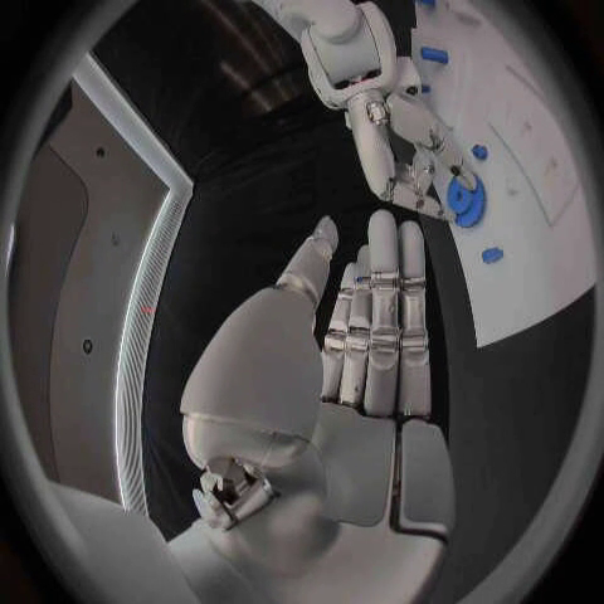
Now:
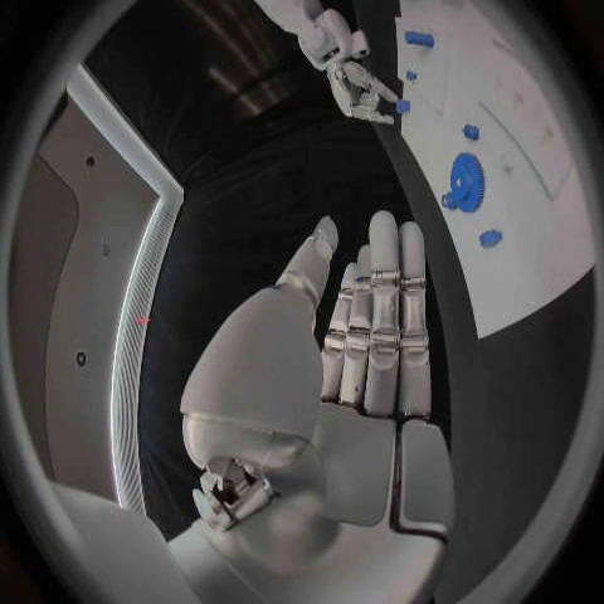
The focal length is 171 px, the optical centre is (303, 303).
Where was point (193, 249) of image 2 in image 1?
[201, 242]
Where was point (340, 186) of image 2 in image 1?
[349, 187]
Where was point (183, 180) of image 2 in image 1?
[192, 174]
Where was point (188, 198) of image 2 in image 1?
[197, 191]
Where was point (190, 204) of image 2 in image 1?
[200, 197]
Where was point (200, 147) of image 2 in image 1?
[210, 142]
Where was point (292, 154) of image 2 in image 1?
[302, 152]
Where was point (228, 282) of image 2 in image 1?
[236, 276]
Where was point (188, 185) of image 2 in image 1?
[197, 179]
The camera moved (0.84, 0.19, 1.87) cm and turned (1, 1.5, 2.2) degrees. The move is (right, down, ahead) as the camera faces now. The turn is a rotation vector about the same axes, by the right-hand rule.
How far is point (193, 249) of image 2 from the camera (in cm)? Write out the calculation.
Same point in image 1: (201, 242)
Lens distortion: too large to triangulate
Estimated depth ≈ 92.8 cm
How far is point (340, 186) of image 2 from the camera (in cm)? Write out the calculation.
Same point in image 1: (349, 187)
Lens distortion: too large to triangulate
Estimated depth ≈ 68.2 cm
